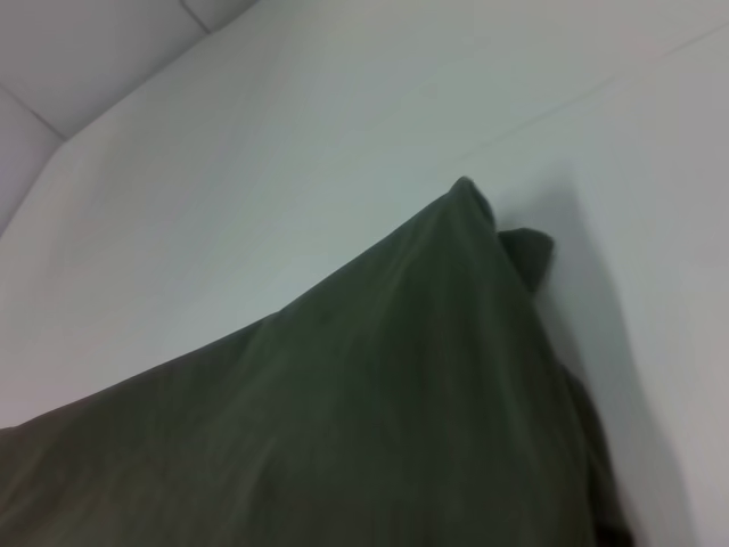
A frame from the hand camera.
**Give the depth of the spot at 47,103 relative to the camera. In m, please.**
around 1.154 m

**From this vantage point, how far off is the spot at 305,62 in m?**
around 0.691 m

**distance camera the spot at 541,180
In m, please.**
around 0.353 m

**I want to know how far the spot at 409,139 is from the camera. In m, please.**
around 0.464 m

**How far is the spot at 621,339 from where the picture was taken in m?**
around 0.266 m

**What depth would a depth sensor at the camera report for the spot at 363,88 in m?**
around 0.565 m

**Calculate the distance from the spot at 541,180 to the spot at 305,62. In m, please.**
around 0.406 m

**Please tell me the depth of the spot at 232,185 as seen from the camera. In m, please.**
around 0.613 m

